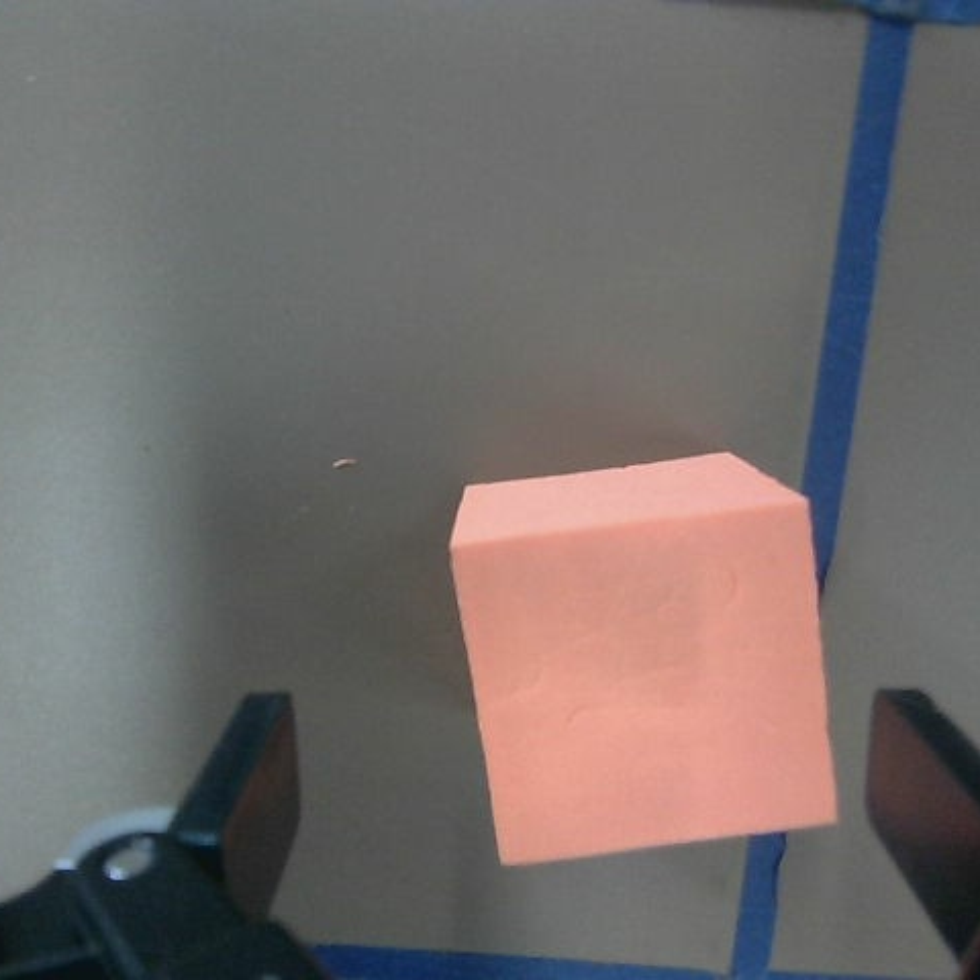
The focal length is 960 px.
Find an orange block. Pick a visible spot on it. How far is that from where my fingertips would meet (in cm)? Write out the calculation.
Where the fingertips would meet: at (579, 719), depth: about 15.9 cm
Orange block: at (638, 601), depth: about 12.1 cm
Forward = object depth - fingertip depth = 12.1 - 15.9 = -3.8 cm
Right of the fingertips: about 0.5 cm
Down from the fingertips: about -2.4 cm
Distance = sqrt(forward^2 + right^2 + down^2) = sqrt((-3.8)^2 + 0.5^2 + (-2.4)^2) = 4.5 cm
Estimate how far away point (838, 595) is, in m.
0.188
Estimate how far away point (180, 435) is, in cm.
18.3
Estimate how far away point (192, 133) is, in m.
0.171
